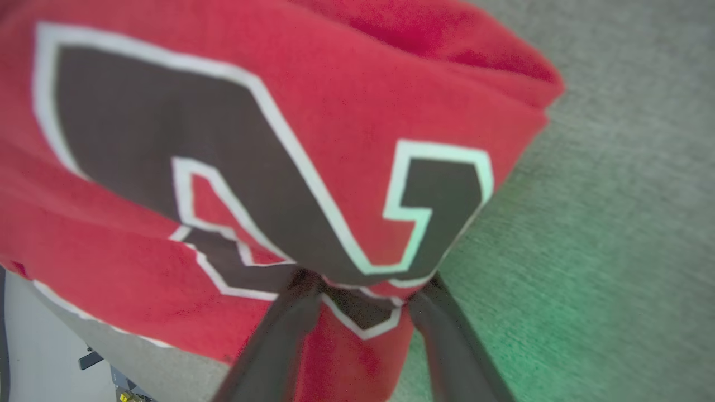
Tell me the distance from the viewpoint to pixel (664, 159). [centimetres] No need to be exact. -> 6 cm
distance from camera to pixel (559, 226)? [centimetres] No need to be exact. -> 7 cm
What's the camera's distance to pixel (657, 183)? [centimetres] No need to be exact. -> 6 cm
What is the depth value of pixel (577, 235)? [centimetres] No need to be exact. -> 7 cm
